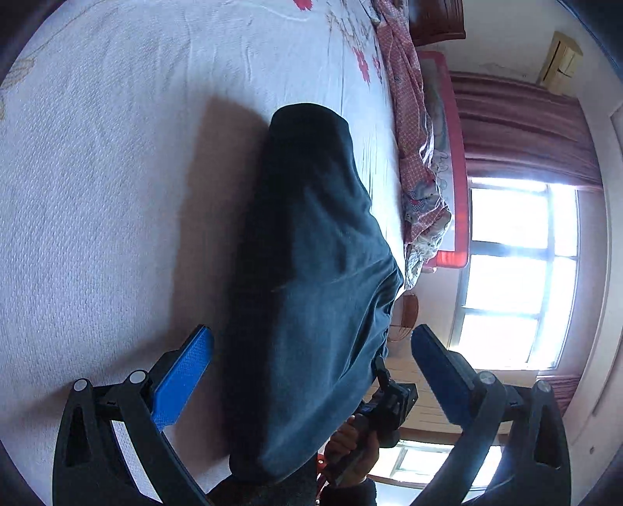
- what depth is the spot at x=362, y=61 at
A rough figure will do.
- 377 millimetres
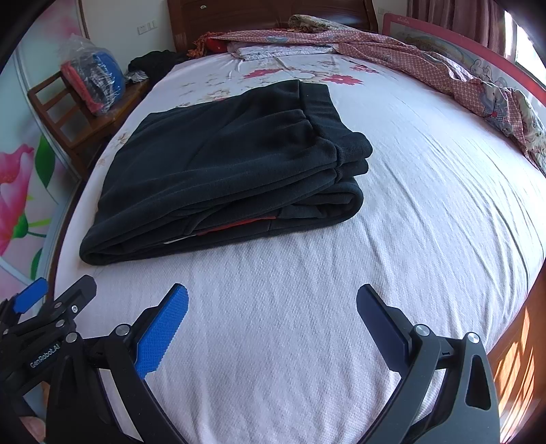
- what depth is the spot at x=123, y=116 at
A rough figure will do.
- 648 millimetres
